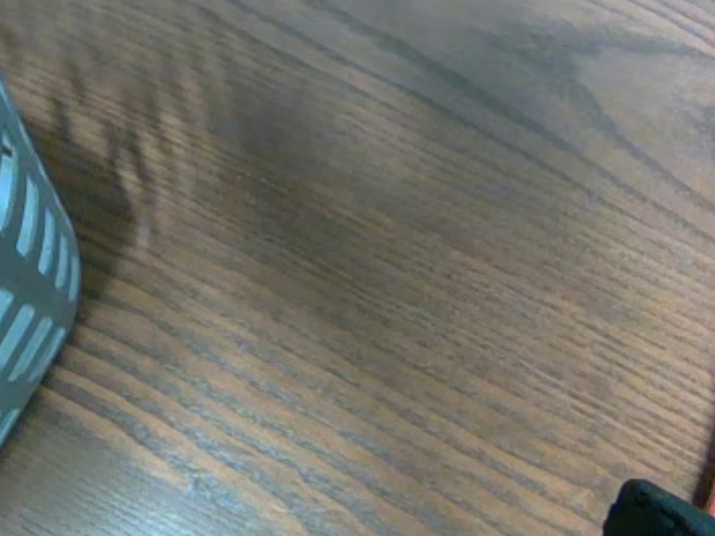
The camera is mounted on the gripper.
In camera coordinates, the point at x=656, y=229 has a depth of 0.315 m.
In camera coordinates, the point at x=577, y=292 has a depth of 0.302 m.
In camera coordinates, the point at x=53, y=247 has a depth of 0.208 m.
In camera coordinates, the point at x=388, y=294 has a depth of 0.288 m.
In camera coordinates, the point at x=451, y=176 has a depth of 0.305 m.
